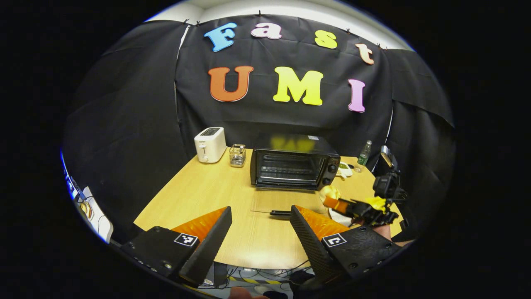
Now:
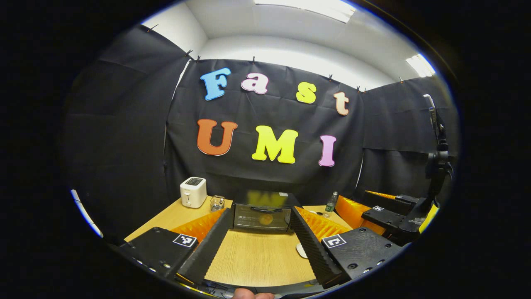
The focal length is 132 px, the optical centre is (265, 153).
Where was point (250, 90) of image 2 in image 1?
[262, 36]
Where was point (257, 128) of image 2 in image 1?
[276, 69]
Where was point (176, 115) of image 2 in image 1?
[183, 71]
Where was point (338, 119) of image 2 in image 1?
[364, 67]
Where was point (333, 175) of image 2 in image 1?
[364, 123]
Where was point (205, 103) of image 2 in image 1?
[213, 54]
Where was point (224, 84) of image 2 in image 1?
[231, 36]
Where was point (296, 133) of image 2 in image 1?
[321, 75]
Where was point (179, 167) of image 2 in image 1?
[195, 120]
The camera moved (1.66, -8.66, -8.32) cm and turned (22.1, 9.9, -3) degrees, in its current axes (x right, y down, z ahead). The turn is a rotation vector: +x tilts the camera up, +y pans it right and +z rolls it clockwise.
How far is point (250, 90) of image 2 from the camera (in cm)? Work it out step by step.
Match in image 1: (262, 36)
Lens distortion: too large to triangulate
Depth by eye: about 92.5 cm
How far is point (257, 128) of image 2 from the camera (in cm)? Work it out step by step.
Match in image 1: (276, 69)
Lens distortion: too large to triangulate
Depth by eye: about 94.5 cm
